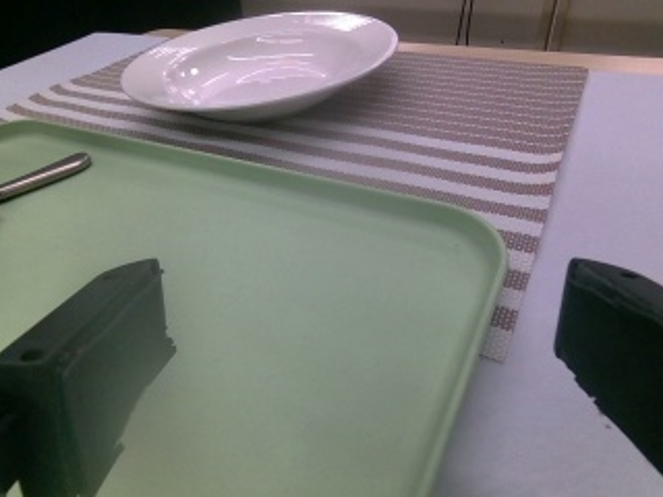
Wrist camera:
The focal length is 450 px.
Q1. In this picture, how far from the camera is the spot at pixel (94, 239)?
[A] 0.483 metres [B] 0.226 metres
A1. B

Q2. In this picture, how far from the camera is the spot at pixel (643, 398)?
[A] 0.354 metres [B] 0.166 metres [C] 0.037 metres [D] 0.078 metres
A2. D

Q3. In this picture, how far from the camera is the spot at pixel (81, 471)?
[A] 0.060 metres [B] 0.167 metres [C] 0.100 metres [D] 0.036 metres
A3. A

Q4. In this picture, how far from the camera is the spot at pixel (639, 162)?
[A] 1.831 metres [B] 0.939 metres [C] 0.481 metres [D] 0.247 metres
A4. D

